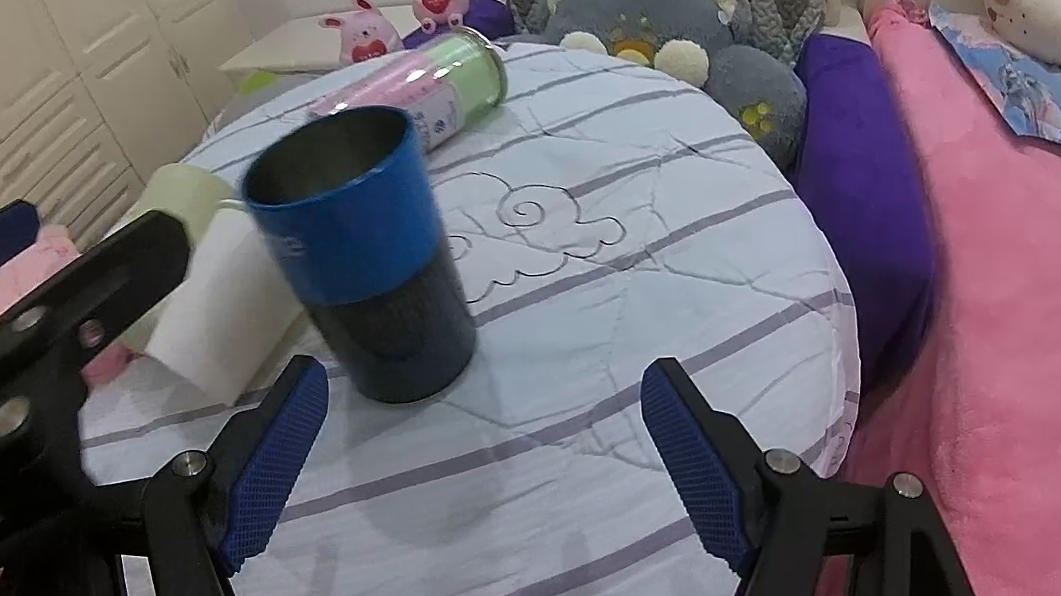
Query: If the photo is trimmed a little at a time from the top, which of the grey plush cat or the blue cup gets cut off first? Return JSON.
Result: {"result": "the grey plush cat"}
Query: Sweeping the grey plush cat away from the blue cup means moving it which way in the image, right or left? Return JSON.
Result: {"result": "right"}
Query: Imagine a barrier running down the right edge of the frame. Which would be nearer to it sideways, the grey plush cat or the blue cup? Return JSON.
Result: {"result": "the grey plush cat"}
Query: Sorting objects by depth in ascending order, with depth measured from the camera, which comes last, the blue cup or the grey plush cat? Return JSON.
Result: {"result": "the grey plush cat"}
